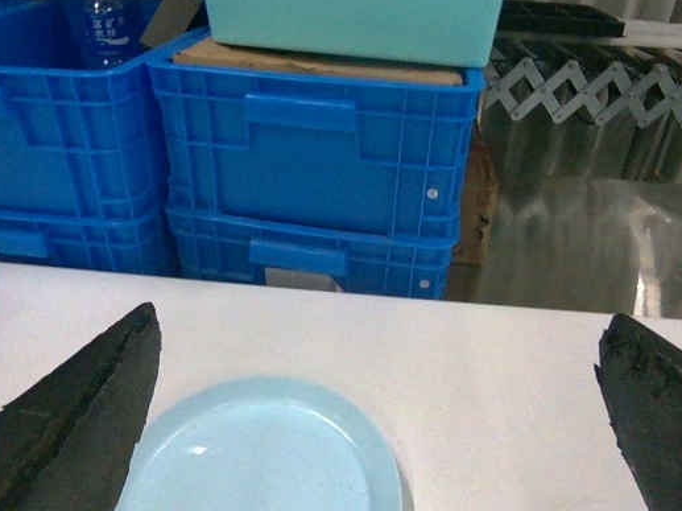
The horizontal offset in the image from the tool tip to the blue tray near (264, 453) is fifty-seven millimetres to the left.
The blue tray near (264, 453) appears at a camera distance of three hundred seventy millimetres.
